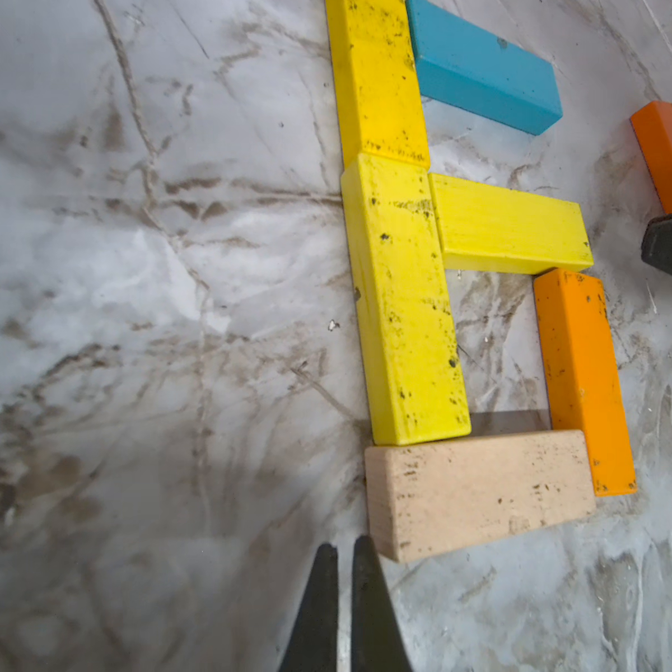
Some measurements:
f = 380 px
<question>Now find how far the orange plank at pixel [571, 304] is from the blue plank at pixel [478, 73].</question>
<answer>I get 10.1 cm.</answer>
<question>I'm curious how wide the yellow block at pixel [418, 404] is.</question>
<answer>Just about 3.2 cm.</answer>
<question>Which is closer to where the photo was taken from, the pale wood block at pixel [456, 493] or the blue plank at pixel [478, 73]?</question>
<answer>The pale wood block is closer to the camera.</answer>
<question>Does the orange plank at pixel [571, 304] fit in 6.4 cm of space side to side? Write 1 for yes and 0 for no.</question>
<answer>1</answer>
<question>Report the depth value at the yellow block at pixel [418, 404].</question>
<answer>Approximately 11.4 cm.</answer>
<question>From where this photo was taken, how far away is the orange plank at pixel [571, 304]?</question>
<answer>Somewhere near 15.8 cm.</answer>
